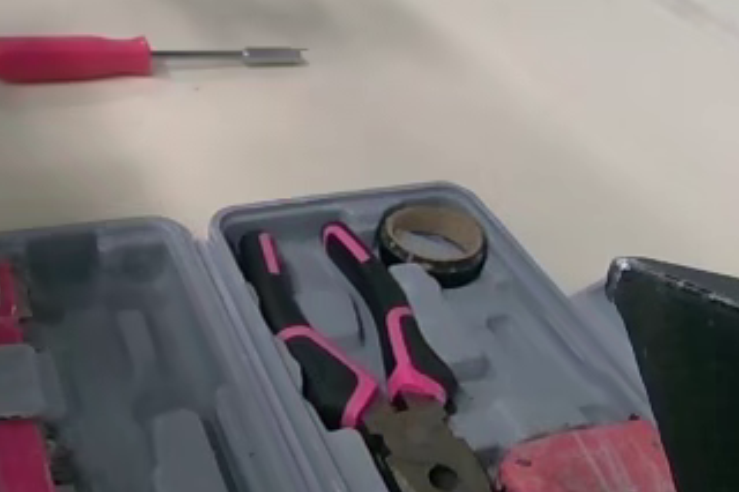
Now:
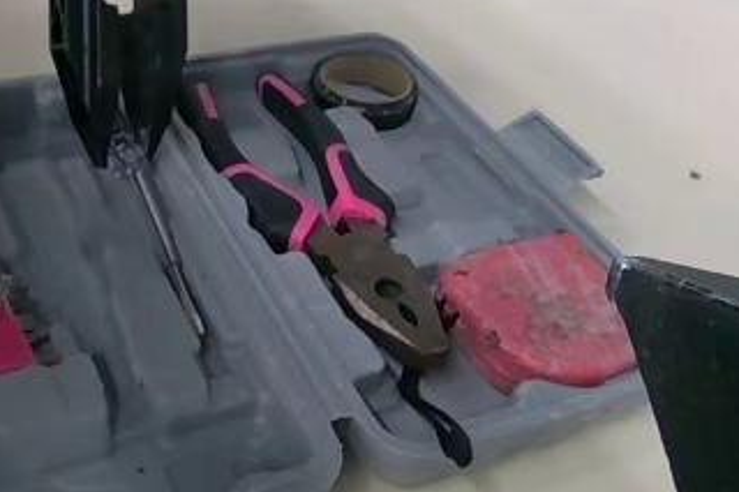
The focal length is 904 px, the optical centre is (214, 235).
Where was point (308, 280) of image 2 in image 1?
[359, 462]
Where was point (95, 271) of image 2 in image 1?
[143, 437]
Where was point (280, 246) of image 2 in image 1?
[333, 421]
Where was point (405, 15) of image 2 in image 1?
[480, 155]
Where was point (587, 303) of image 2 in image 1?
out of view
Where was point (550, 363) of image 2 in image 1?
out of view
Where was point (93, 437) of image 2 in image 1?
out of view
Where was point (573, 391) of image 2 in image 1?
out of view
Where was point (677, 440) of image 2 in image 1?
on the gripper
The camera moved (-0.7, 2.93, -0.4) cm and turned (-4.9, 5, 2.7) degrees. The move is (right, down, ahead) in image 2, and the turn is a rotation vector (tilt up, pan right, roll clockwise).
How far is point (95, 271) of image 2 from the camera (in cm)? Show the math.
Match in image 1: (143, 437)
Lens distortion: small
Without the rotation = (143, 437) rotated by (4.9, -5, -2.7) degrees = (72, 364)
Parallax in y = 364 - 271 = 93 px
Pixels from centre = 364 - 235 = 129 px
Depth = (focal length * move down - pixels from centre * move ahead) / parallax = (904 * 2.93 - 129 * (-0.4)) / 93 = (2648.72 - (-51.6)) / 93 = 2700.32 / 93 = 29.0 cm
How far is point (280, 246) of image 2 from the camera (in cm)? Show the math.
Match in image 1: (333, 421)
Lens distortion: small
Without the rotation = (333, 421) rotated by (4.9, -5, -2.7) degrees = (259, 337)
Parallax in y = 337 - 246 = 91 px
Pixels from centre = 337 - 235 = 102 px
Depth = (focal length * move down - pixels from centre * move ahead) / parallax = (904 * 2.93 - 102 * (-0.4)) / 91 = (2648.72 - (-40.8)) / 91 = 2689.52 / 91 = 29.6 cm
